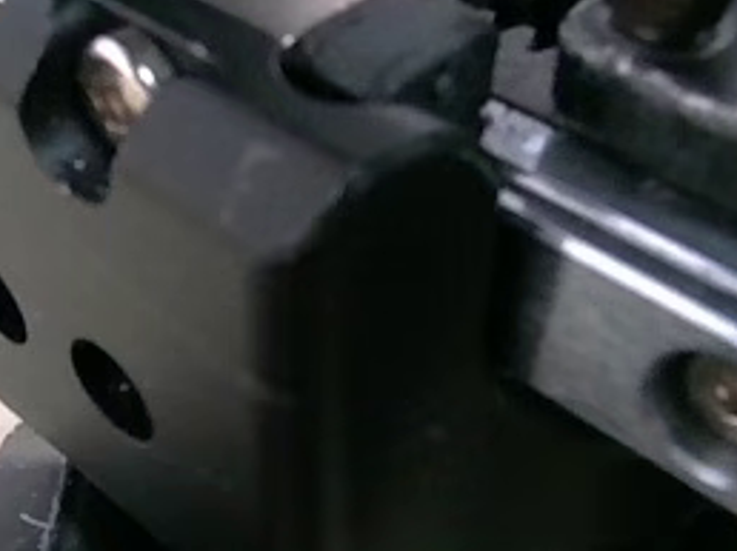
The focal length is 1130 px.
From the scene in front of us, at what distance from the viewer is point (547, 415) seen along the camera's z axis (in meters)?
0.06

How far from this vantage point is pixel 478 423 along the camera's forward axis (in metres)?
0.06

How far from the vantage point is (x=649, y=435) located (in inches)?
2.10

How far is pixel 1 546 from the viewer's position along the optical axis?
6.6 centimetres

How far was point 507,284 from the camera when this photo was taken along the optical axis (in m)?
0.05

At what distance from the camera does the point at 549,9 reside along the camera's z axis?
0.201 feet

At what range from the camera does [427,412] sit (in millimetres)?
55

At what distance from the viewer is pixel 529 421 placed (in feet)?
0.19

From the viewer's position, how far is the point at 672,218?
0.05 meters

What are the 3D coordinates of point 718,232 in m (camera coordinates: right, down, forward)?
(0.016, -0.002, 0.052)

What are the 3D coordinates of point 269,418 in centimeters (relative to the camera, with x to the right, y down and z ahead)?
(-0.5, 0.7, 5.1)

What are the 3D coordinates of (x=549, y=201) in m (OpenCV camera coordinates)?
(0.008, -0.003, 0.053)
